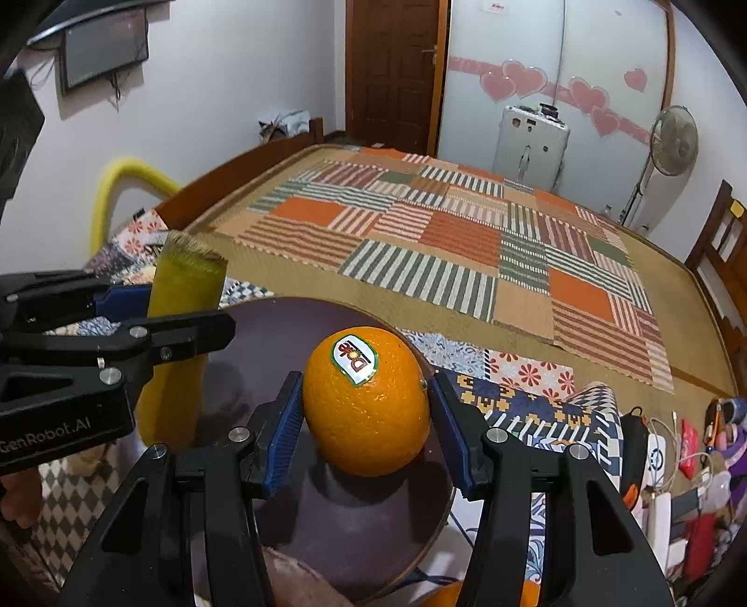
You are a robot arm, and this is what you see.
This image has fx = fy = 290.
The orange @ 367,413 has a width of 4 centimeters.
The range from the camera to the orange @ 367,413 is 9 centimeters.
